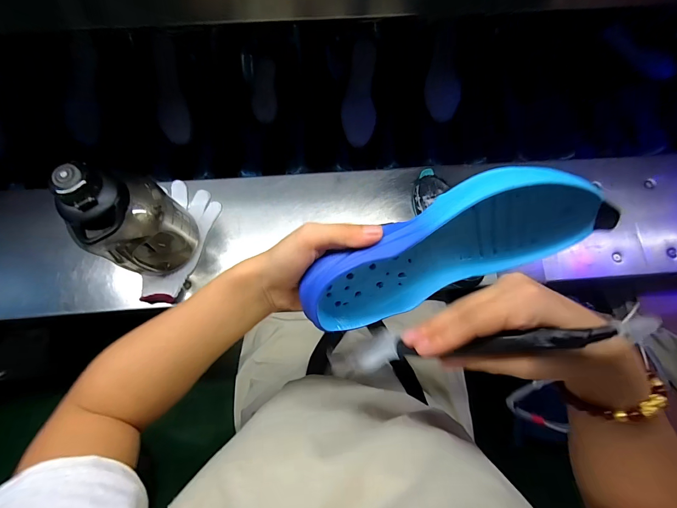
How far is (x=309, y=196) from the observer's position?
61.2 cm

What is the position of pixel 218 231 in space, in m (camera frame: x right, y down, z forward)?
(-0.221, -0.042, 0.590)

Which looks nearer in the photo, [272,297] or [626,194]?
[272,297]

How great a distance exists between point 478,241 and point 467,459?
0.530ft

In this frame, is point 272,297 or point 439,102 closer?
point 272,297

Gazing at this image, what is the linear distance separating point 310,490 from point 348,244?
152 millimetres

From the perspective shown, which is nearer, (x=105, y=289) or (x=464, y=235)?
(x=464, y=235)

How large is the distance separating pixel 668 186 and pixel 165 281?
3.165 ft

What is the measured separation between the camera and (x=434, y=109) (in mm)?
688

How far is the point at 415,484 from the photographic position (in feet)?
0.64

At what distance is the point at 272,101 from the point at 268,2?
0.23 meters

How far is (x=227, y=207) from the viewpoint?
600mm

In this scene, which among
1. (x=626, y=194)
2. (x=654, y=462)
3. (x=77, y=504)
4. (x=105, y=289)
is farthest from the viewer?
(x=626, y=194)

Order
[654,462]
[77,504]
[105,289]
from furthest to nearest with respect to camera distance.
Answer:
[105,289]
[654,462]
[77,504]

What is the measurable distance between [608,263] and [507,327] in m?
0.57

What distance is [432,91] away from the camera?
2.238 feet

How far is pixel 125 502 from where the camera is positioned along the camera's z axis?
0.598 feet

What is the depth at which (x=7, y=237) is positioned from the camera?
0.63 m

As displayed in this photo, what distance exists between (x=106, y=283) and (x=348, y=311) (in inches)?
20.12

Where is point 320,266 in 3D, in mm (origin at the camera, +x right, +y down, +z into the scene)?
(-14, 9, 240)

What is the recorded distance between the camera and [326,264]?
9.37 inches

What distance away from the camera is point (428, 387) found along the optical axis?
1.626 feet

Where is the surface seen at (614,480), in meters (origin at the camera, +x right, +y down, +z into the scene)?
(0.215, 0.177, 0.251)
